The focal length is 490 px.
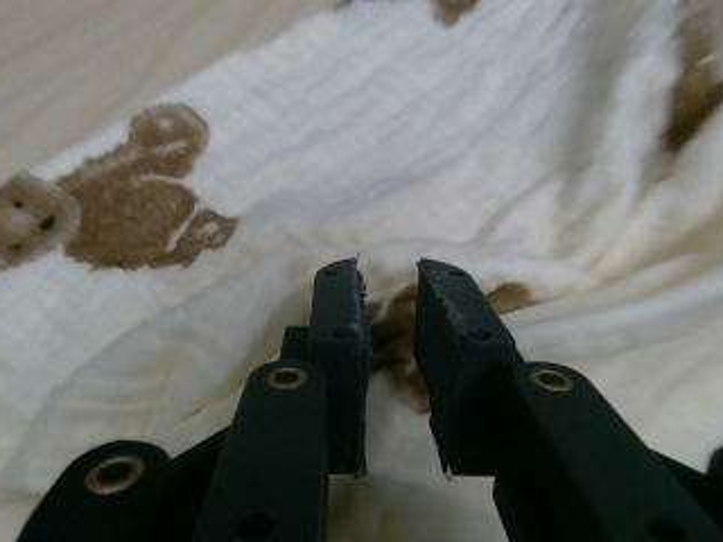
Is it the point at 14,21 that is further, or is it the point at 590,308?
the point at 14,21

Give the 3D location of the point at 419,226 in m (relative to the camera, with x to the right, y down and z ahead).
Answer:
(0.017, -0.013, 0.146)

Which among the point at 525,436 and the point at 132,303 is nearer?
the point at 525,436

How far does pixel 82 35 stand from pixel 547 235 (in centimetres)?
17.9

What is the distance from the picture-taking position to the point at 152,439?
0.09 meters

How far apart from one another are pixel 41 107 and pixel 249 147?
73mm

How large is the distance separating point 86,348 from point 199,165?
6.3 cm

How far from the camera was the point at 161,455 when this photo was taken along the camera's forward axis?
0.06 meters

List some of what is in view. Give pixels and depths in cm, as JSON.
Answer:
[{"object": "cloth", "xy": [432, 145], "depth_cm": 16.2}]

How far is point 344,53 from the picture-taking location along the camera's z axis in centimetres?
18.1

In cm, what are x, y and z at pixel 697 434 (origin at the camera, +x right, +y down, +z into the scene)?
(8.2, 4.0, 12.2)

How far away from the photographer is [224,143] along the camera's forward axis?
15.7 centimetres

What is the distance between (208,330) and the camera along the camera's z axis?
0.410ft

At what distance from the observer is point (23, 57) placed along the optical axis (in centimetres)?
17.0

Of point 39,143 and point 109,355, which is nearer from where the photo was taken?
point 109,355

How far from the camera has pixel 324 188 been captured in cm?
15.1

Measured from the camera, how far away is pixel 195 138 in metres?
0.16

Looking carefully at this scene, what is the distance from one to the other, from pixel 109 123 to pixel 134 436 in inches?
4.36
